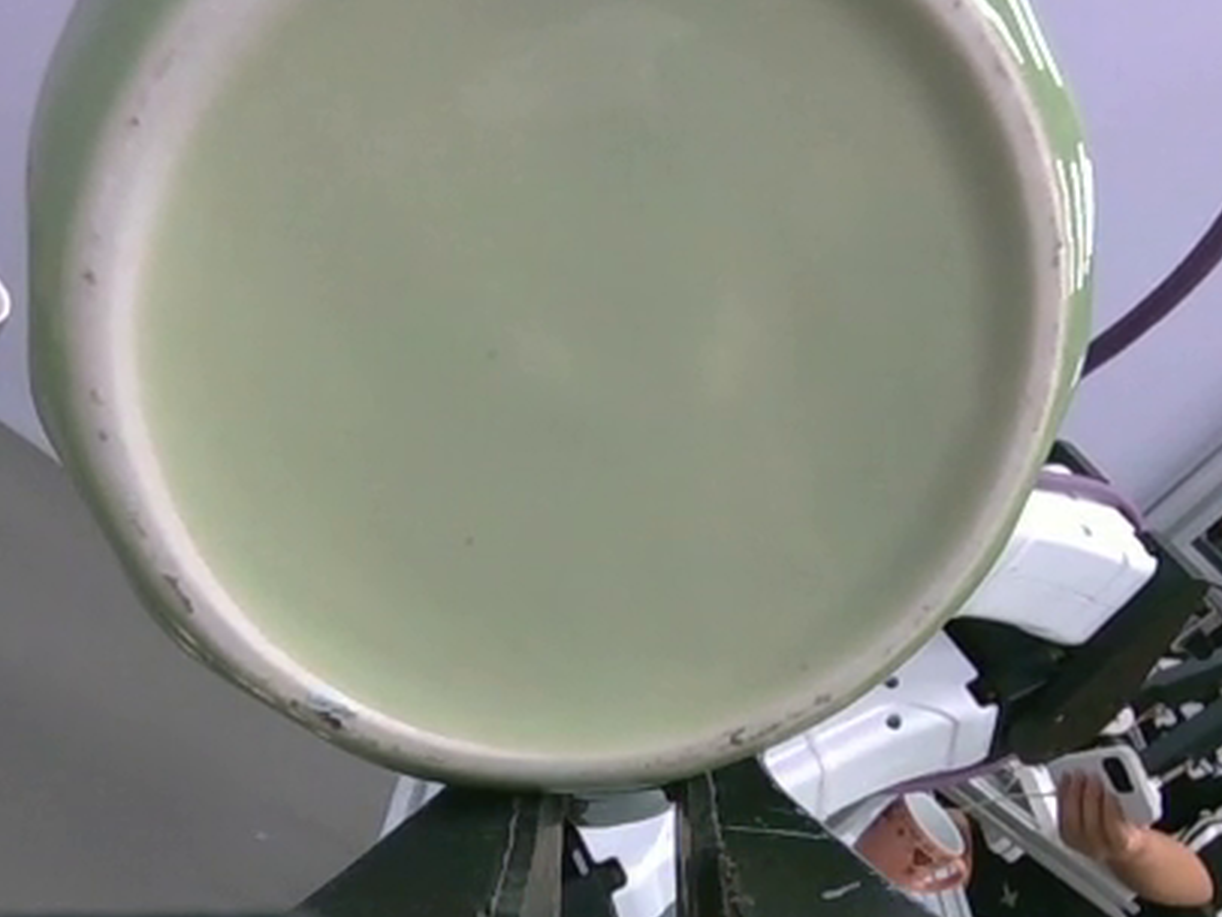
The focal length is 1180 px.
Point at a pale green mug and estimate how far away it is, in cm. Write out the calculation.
Pixel: (559, 279)
Opposite edges: (31, 313), (1087, 313)
Apparent size = 1087 - 31 = 1056 px
Physical size: about 7.6 cm
Depth = focal length * physical size / apparent size = 1180 * 7.6 / 1056 = 8.5 cm
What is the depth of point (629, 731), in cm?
9.8
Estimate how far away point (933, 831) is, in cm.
99.7
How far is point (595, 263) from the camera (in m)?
0.080
